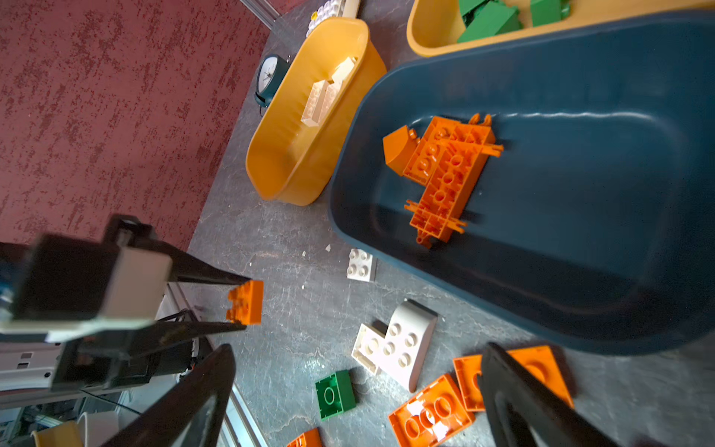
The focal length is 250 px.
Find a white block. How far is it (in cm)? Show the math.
Pixel: (366, 352)
Endpoints: (364, 366), (376, 330)
Span in pixels = √((376 - 364)² + (366 - 330)²) = 38 px
Real span ≈ 3.6 cm
Distance from the camera = focal length · real span / span in pixels = 250 · 3.6 / 38 = 23.7 cm
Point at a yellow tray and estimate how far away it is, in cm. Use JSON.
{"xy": [435, 25], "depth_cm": 26.4}
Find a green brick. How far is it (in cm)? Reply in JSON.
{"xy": [333, 388], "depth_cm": 24.7}
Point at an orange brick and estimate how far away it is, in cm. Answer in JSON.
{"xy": [537, 359], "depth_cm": 16.3}
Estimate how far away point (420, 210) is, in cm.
23.1
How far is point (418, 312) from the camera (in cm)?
22.3
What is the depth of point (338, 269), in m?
0.31
